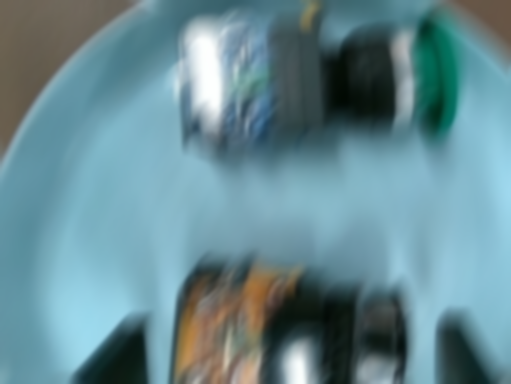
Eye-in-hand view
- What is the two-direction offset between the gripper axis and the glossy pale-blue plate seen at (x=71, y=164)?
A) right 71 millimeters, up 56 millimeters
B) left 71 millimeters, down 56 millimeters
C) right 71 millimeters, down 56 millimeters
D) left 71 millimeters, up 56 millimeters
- D
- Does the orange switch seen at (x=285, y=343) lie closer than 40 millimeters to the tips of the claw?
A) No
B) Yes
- B
